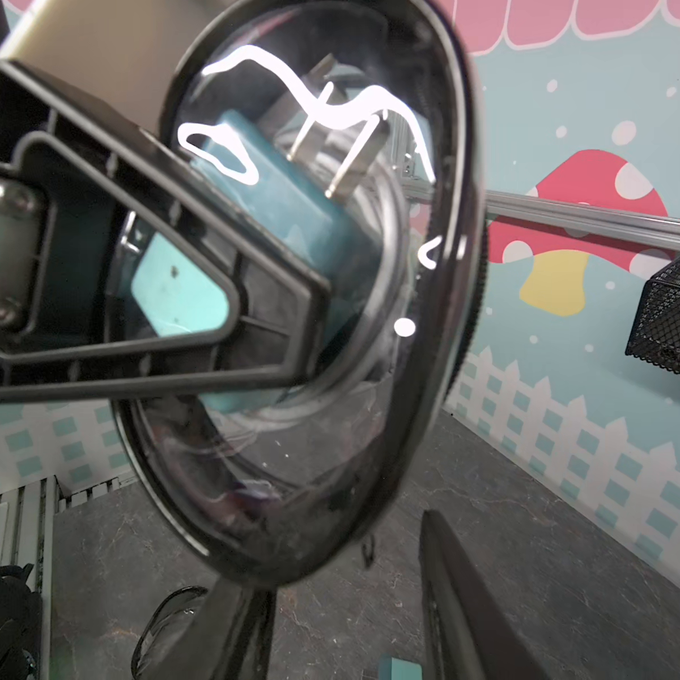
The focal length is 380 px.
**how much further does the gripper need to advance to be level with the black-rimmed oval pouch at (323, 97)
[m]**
0.017 m.

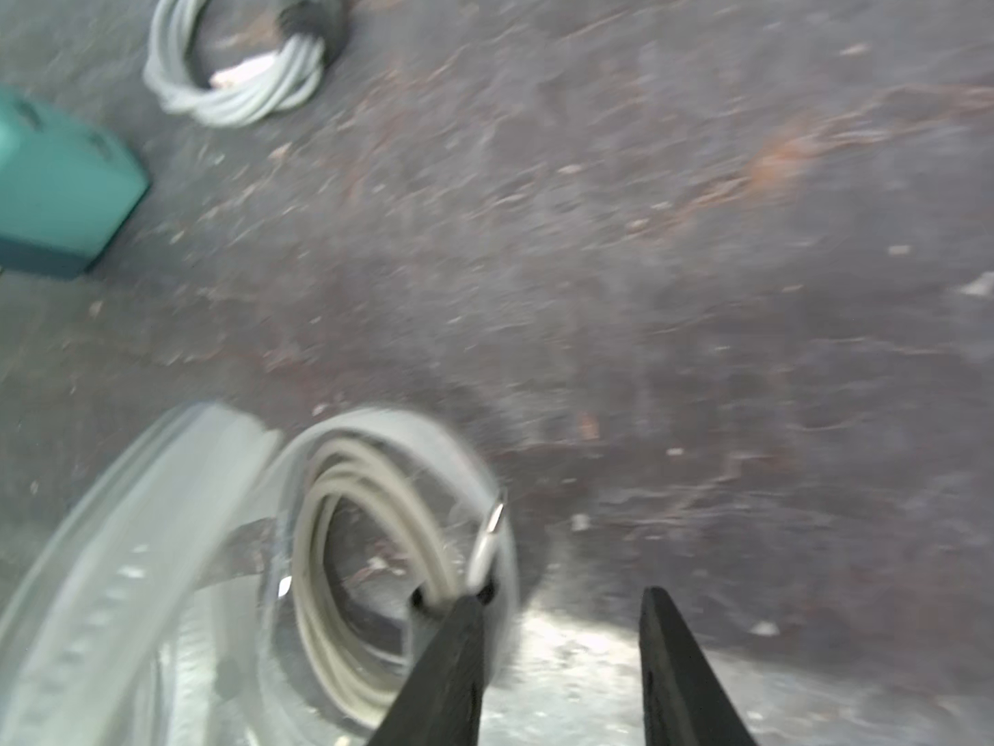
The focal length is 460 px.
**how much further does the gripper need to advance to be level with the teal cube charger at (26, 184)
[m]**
0.078 m.

